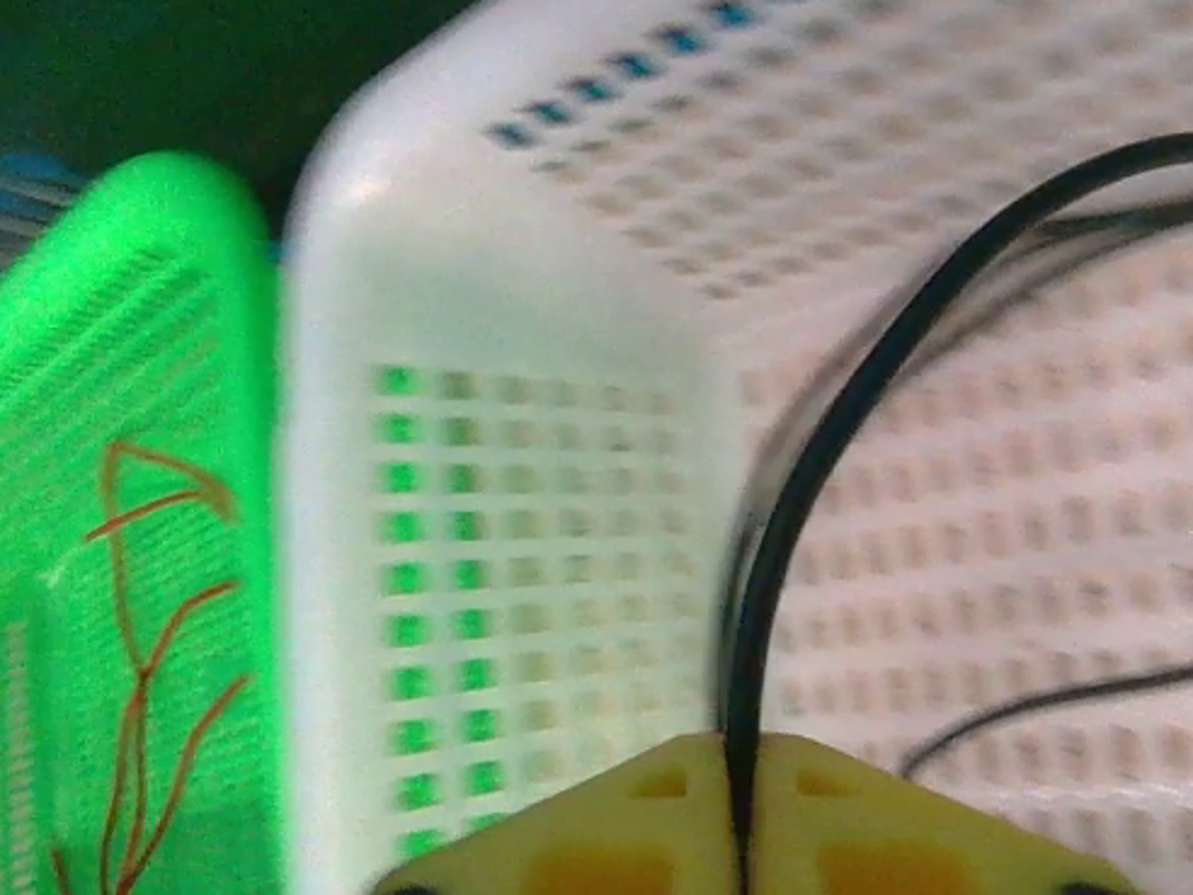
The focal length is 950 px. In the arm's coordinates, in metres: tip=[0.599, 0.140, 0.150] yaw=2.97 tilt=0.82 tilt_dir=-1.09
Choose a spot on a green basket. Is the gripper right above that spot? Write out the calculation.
Green basket: pixel (115, 362)
Going straight down, the gripper lands at: (1074, 680)
Offset right in the image ≈ -0.312 m
Offset up in the image ≈ 0.099 m
Image right, in the arm's axes = (cos(yaw), sin(yaw)) = (cos(2.97), sin(2.97)) = (-0.985, 0.171)
Image up, in the arm's axes = (-sin(yaw), cos(yaw)) = (-0.171, -0.985)
Move = offset right × image right + offset up × image up = -0.312 × (-0.985, 0.171) + 0.099 × (-0.171, -0.985) = (0.290, -0.151) m
New position = tip + move = (0.599, 0.140) + (0.290, -0.151) = (0.889, -0.011) m
Length of the move = √(0.290² + (-0.151)²) = 0.327 m
Lined up (within 0.02 m)? 0.327 ≥ 0.02, so no
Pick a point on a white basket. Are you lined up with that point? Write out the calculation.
White basket: pixel (590, 231)
Going straight down, the gripper lands at: (1074, 680)
Offset right in the image ≈ -0.086 m
Offset up in the image ≈ 0.099 m
Image right, in the arm's axes = (cos(yaw), sin(yaw)) = (cos(2.97), sin(2.97)) = (-0.985, 0.171)
Image up, in the arm's axes = (-sin(yaw), cos(yaw)) = (-0.171, -0.985)
Move = offset right × image right + offset up × image up = -0.086 × (-0.985, 0.171) + 0.099 × (-0.171, -0.985) = (0.068, -0.112) m
New position = tip + move = (0.599, 0.140) + (0.068, -0.112) = (0.667, 0.028) m
Length of the move = √(0.068² + (-0.112)²) = 0.131 m
Lined up (within 0.02 m)? 0.131 ≥ 0.02, so no
